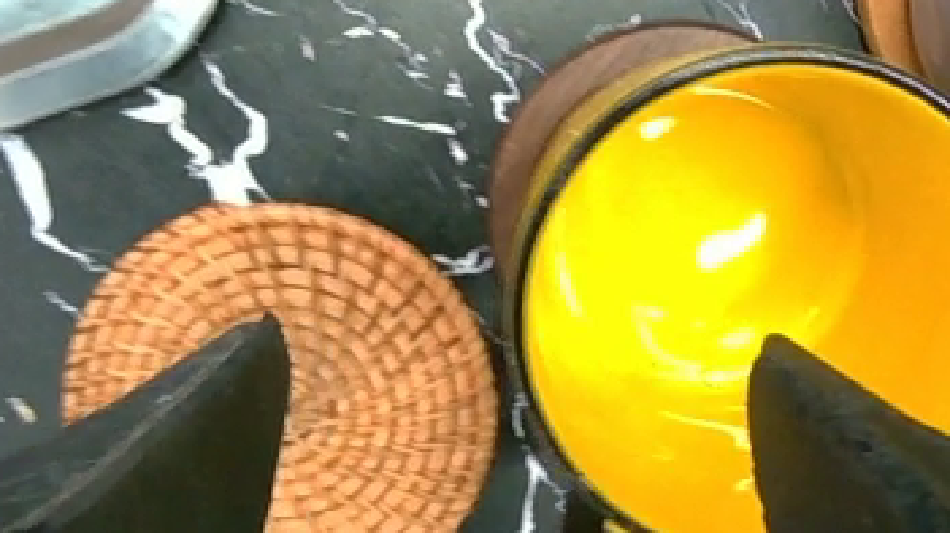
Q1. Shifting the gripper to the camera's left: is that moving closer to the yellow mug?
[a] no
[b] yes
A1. [a]

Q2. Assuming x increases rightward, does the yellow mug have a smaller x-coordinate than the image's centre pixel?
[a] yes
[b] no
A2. [b]

